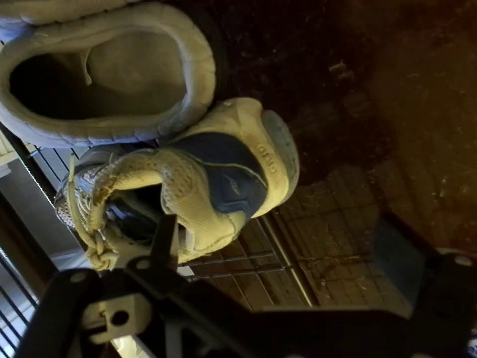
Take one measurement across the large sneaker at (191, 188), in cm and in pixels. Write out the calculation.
Real size ≈ 15.8 cm
Endpoints: (81, 236), (294, 144)
Size in pixels = √((294 − 81)² + (236 − 144)²) = 232 px
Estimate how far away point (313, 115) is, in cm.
38.9
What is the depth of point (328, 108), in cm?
37.7
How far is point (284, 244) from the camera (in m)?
0.316
